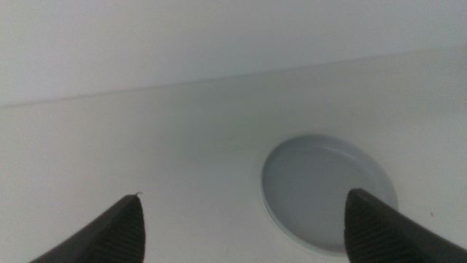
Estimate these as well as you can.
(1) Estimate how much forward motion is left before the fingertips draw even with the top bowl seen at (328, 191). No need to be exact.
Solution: 32 cm
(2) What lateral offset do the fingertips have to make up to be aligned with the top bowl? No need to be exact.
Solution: right: 14 cm
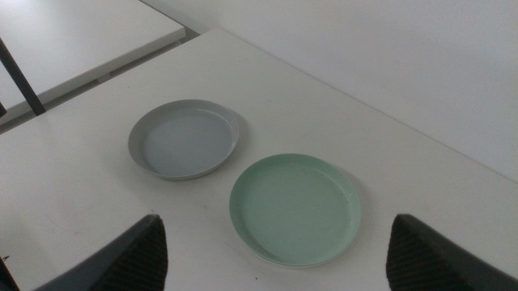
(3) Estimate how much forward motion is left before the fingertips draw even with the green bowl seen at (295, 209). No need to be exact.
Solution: 37 cm
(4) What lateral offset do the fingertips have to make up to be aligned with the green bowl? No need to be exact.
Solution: right: 5 cm
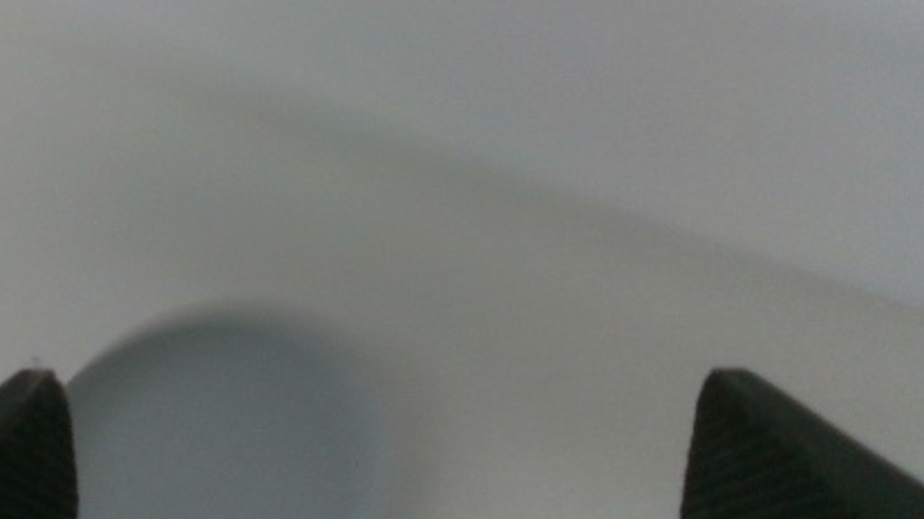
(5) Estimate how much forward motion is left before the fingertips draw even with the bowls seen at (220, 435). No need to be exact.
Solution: 36 cm
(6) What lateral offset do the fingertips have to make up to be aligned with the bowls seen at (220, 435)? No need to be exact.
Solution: left: 7 cm
